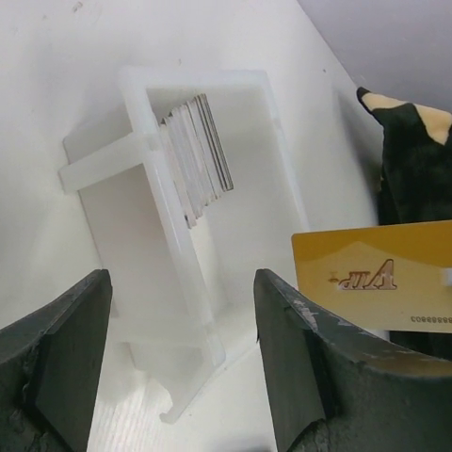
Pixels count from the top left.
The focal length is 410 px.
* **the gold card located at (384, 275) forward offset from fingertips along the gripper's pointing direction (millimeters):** 28
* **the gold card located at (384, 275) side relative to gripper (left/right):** right
